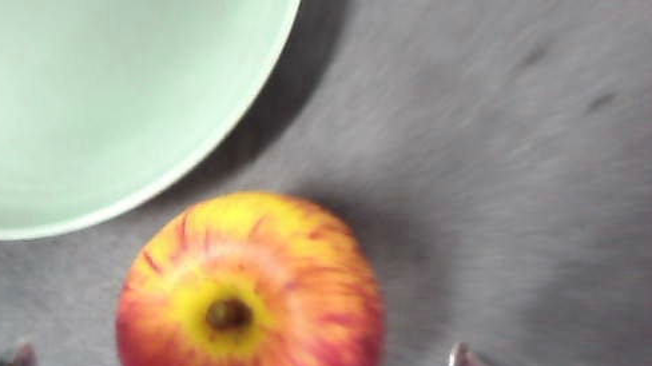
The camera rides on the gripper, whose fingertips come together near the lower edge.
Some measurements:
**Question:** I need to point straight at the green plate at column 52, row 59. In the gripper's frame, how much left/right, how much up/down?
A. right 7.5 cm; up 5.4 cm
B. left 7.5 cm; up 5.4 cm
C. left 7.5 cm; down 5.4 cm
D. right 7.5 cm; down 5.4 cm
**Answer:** B. left 7.5 cm; up 5.4 cm

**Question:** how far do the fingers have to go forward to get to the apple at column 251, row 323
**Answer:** 1.2 cm.

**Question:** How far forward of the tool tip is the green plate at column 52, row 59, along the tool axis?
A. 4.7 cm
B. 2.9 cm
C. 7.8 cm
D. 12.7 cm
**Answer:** D. 12.7 cm

